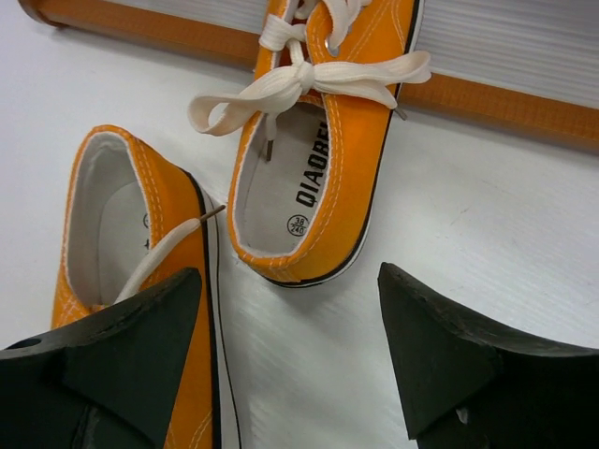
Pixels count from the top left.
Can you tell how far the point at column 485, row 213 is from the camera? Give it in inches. 8.3 inches, roughly.
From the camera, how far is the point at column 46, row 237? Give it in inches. That's 9.1 inches.
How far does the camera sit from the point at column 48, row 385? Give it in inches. Maybe 2.4 inches.
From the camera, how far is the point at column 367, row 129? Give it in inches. It's roughly 6.3 inches from the lens.
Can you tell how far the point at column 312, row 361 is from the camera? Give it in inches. Looks like 7.7 inches.
